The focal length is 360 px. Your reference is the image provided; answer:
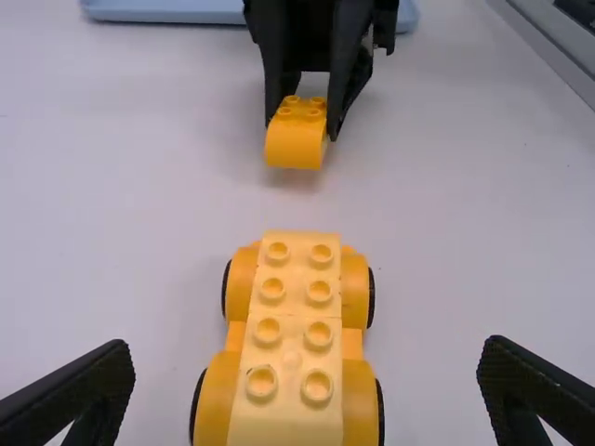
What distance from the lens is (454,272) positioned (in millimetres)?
183

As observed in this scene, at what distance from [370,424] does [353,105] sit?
0.243m

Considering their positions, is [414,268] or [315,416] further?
[414,268]

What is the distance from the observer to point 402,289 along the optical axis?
17.5 cm

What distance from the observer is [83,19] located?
400 mm

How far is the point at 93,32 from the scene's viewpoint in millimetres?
375

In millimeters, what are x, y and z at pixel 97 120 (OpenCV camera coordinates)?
(-154, -79, 266)

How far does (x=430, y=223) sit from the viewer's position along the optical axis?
8.09 inches

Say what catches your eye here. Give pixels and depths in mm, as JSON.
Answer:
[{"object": "yellow wheeled chassis", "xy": [293, 345], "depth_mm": 114}]

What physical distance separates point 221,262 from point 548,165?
0.741 feet

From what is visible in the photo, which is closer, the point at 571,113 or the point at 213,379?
the point at 213,379

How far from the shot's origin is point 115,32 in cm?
37.6

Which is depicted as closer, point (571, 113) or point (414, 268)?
point (414, 268)

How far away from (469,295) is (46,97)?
336mm

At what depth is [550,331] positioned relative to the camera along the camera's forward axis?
16.3cm

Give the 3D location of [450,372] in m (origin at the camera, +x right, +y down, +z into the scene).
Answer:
(0.060, 0.060, 0.149)

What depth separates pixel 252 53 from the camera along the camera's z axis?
352 mm

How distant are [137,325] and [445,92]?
0.966ft
